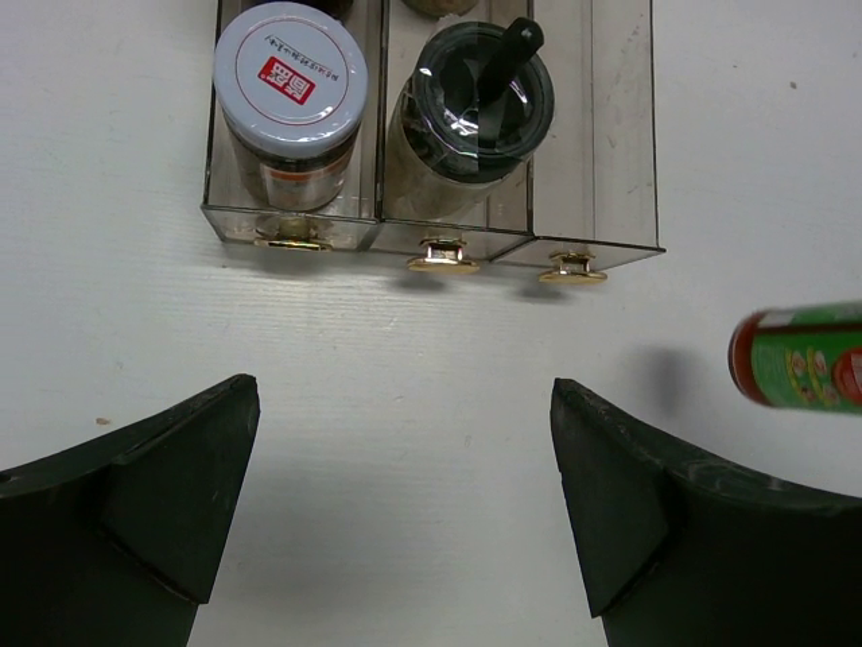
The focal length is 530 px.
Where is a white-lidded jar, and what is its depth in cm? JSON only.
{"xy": [291, 70], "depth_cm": 21.0}
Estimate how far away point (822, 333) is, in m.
0.231
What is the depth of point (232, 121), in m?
0.208
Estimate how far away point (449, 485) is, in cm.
31.5
